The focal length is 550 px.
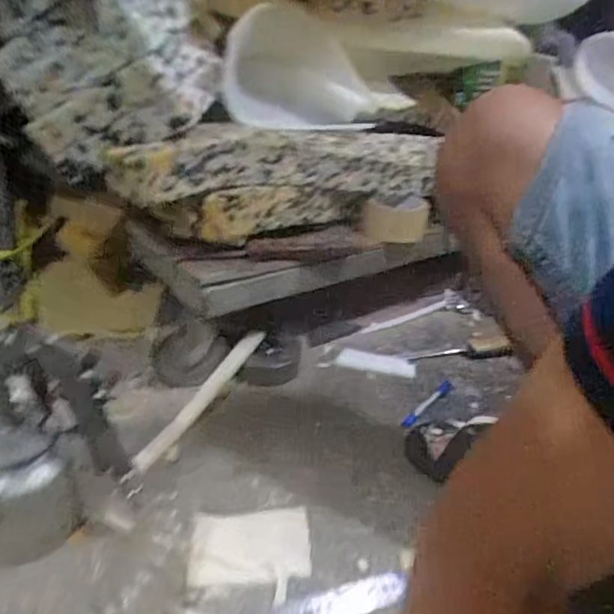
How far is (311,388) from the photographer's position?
78.4cm

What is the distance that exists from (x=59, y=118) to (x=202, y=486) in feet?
1.53

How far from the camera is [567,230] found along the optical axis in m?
0.42

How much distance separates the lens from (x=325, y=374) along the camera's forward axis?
81.0 cm

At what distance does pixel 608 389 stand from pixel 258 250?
521 mm

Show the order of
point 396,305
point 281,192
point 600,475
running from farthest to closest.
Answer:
point 396,305 → point 281,192 → point 600,475

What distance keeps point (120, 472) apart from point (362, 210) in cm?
49.5

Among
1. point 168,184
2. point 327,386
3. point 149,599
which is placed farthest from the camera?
point 327,386

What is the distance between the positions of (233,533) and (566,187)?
440 millimetres

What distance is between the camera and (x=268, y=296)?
28.28 inches

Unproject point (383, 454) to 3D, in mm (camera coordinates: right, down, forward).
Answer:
(97, 186, 691)

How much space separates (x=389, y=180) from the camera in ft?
2.67

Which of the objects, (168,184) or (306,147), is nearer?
(168,184)

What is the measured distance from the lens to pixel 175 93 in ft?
2.04

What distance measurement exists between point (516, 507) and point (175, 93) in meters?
0.56

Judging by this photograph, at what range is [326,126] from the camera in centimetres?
80.8

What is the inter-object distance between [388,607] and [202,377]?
1.246 feet

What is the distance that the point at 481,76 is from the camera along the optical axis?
49.40 inches

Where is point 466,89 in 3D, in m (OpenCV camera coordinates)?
(0.372, -0.506, 1.268)

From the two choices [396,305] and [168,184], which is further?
[396,305]

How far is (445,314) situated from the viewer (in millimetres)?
1009

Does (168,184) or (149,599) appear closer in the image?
(149,599)

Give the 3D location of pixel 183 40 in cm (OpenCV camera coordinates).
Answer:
(-14.8, -32.2, 65.8)
